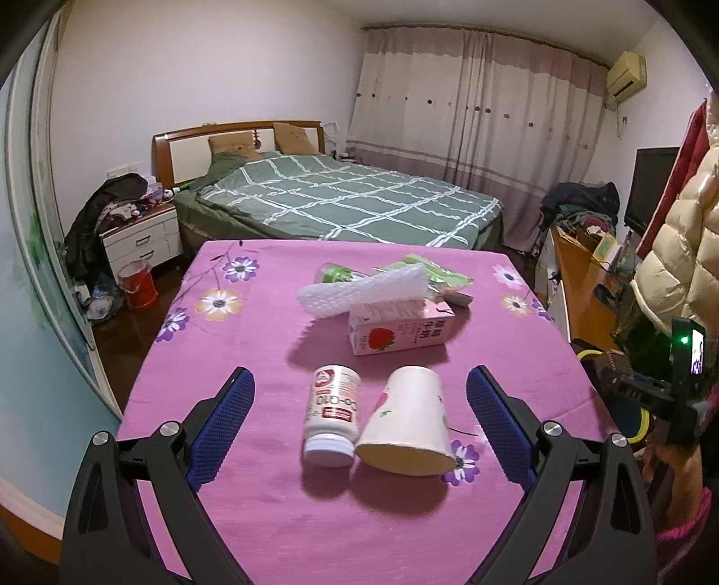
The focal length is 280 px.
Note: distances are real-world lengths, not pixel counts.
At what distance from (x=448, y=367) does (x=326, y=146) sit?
3.40m

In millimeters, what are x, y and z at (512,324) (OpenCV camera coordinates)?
(250, 45, 394)

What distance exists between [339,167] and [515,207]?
189.5 centimetres

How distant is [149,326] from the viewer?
1.30 meters

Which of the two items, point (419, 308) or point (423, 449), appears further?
point (419, 308)

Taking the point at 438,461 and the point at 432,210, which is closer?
the point at 438,461

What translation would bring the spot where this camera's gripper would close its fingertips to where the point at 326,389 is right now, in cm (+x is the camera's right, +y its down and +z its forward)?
(-2.5, 4.4, 9.4)

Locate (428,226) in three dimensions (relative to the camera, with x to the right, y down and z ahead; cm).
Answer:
(33.3, -32.0, 121.4)

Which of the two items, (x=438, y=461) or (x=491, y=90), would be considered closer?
(x=438, y=461)

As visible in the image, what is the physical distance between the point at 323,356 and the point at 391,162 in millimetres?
3345

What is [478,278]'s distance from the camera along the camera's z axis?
48.7cm

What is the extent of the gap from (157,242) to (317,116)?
2276 mm

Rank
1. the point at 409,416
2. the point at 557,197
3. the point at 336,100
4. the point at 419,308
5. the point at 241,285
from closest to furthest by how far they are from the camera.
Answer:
the point at 409,416 → the point at 419,308 → the point at 241,285 → the point at 557,197 → the point at 336,100

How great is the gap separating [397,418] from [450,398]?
108mm

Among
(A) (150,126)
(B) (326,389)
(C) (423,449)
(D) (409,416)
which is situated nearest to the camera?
(C) (423,449)

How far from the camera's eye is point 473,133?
97.16 inches

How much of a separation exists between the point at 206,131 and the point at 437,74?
2.55 m

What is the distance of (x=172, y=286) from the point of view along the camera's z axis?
5.302 feet

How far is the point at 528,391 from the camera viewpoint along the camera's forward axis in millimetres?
283

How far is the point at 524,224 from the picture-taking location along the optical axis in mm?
2533

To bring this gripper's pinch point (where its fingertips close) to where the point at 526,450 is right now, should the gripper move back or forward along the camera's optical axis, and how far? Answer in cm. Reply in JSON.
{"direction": "back", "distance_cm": 7.0}

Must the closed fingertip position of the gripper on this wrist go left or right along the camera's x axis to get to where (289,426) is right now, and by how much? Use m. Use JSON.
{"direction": "left", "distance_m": 0.063}

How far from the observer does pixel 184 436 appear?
6.4 cm

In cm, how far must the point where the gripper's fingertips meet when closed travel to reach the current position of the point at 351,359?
18.8

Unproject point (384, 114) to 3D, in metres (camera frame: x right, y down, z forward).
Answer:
(0.349, -2.264, 2.892)

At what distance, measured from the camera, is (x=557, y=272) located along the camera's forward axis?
1.30 metres

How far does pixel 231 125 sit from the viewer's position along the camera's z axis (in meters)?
1.91
